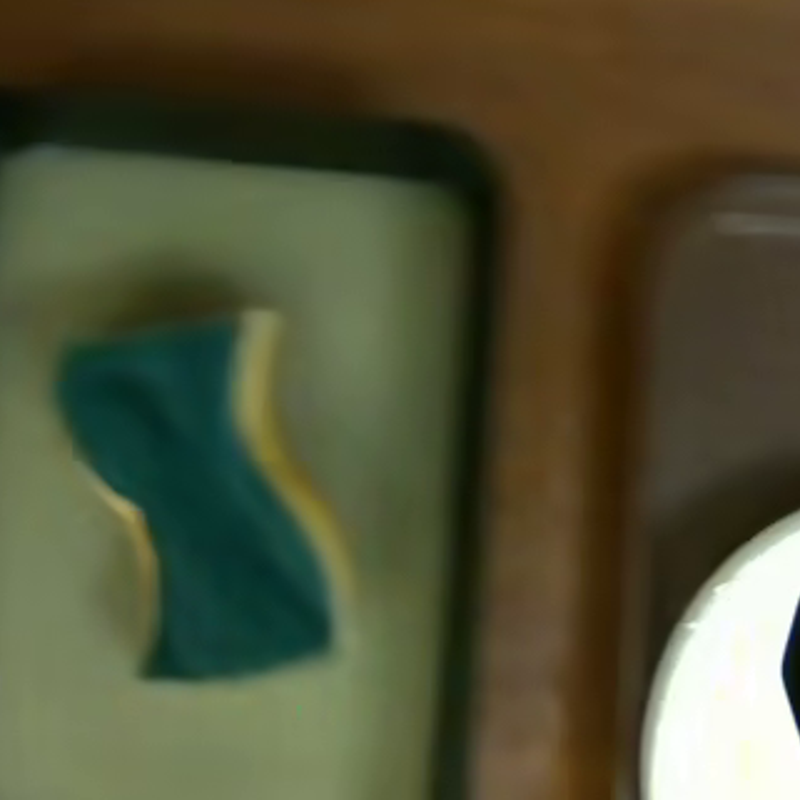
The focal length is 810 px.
1. Turning the photo upside down by flipping it top to bottom, on which side would the plate at x=743, y=696 appear, left or right?
Right
2. For someone facing the lens head-on, which arm, left or right, could reach the tray at x=766, y=352 without crossing their body?
Left
3. If this photo were cut into a left photo and a right photo, which one, left or right, would the sponge at x=205, y=502 mostly fit into?
Left
